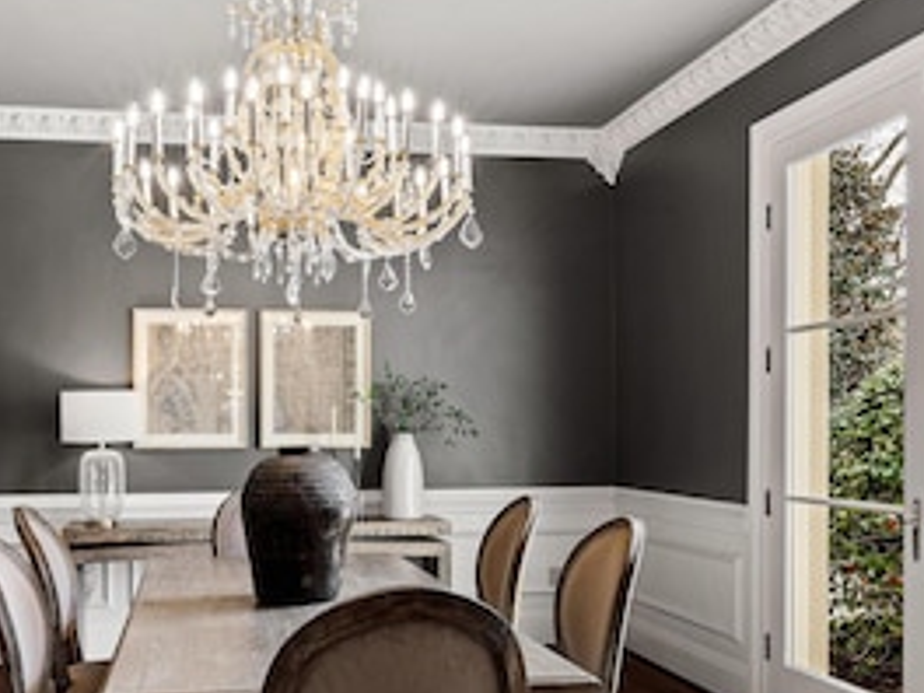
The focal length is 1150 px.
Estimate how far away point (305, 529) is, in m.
2.883
